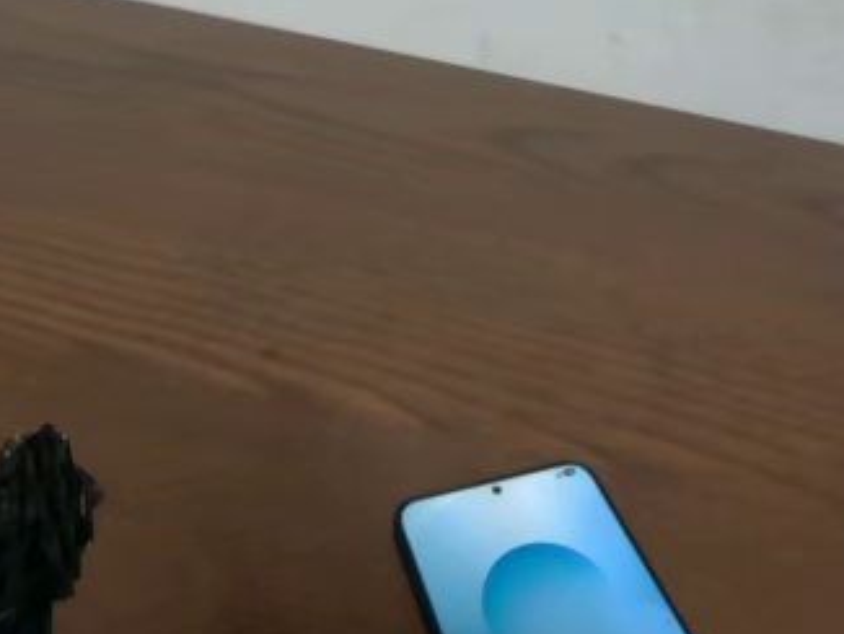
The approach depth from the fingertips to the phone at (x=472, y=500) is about 0.140 m.
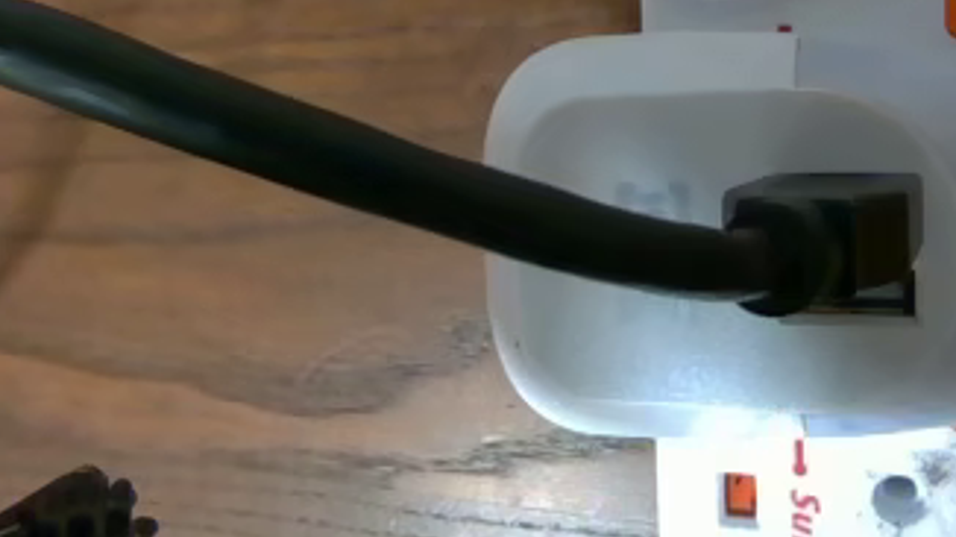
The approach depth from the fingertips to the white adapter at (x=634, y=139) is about 0.029 m.
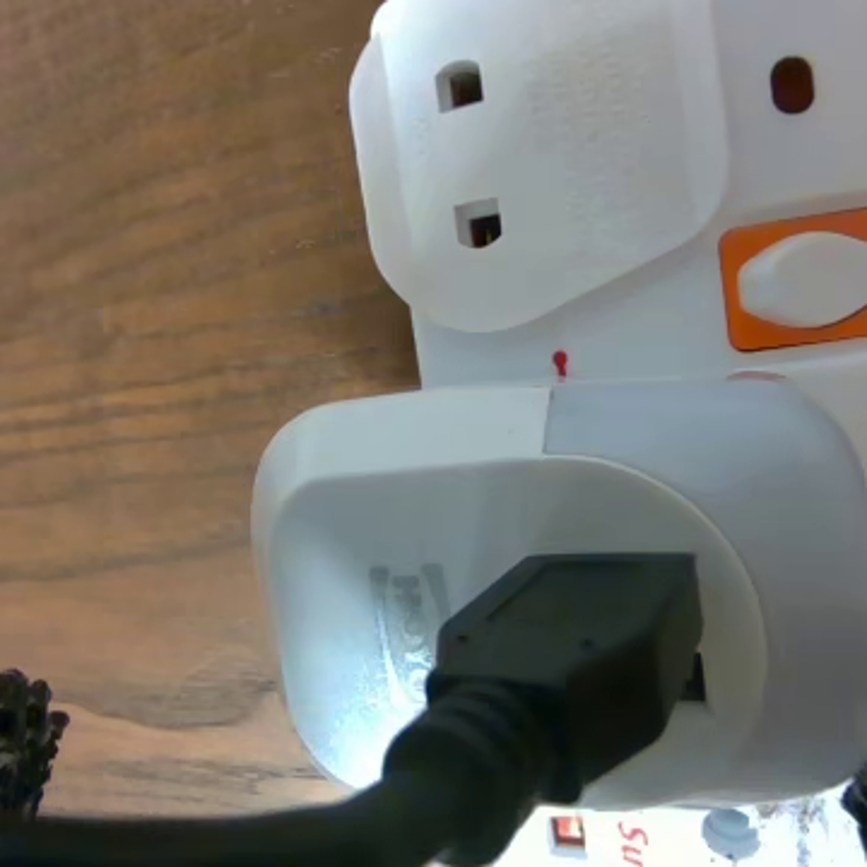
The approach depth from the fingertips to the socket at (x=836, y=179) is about 0.026 m.
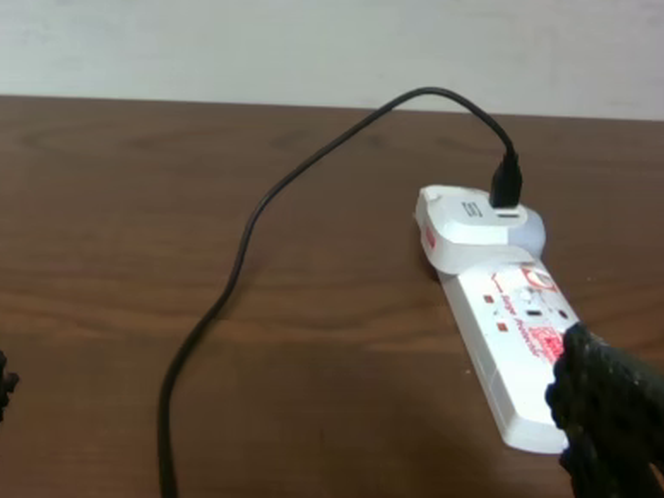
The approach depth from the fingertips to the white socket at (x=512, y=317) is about 0.179 m.
